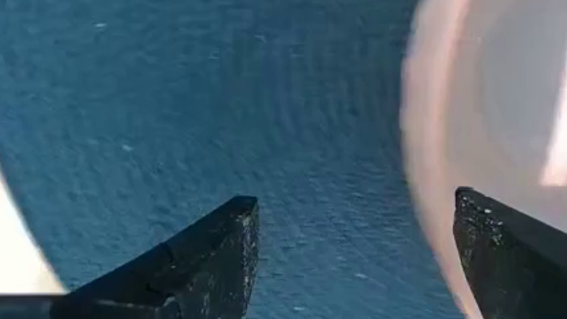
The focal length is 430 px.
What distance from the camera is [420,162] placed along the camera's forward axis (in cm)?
14.8

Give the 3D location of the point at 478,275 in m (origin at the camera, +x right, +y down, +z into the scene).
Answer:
(0.042, 0.025, 0.091)

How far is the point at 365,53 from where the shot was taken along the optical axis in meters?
0.14

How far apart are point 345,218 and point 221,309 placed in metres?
0.08

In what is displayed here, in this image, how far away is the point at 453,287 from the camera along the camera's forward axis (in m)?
0.17

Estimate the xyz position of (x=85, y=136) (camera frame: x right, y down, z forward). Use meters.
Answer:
(-0.061, -0.007, 0.138)

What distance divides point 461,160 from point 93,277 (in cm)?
13.3

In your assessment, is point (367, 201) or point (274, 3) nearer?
point (274, 3)

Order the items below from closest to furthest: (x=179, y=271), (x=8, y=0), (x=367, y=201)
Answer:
(x=179, y=271), (x=8, y=0), (x=367, y=201)

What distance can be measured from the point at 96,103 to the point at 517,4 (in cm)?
13.6

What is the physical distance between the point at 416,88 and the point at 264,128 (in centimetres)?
5.2

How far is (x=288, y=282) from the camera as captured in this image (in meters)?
0.16

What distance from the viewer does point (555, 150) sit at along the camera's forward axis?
14.6 cm

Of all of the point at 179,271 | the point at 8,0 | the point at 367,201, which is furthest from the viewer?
the point at 367,201

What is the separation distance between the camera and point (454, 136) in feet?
0.48

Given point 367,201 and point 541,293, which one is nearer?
point 541,293

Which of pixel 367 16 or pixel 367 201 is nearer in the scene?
pixel 367 16

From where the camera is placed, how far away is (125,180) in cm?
14.4

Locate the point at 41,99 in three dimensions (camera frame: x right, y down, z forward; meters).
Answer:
(-0.072, -0.018, 0.134)

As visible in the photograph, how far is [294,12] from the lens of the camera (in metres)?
0.13

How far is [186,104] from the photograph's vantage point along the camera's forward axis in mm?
137

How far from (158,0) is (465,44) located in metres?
0.10

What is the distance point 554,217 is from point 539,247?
3.82 inches
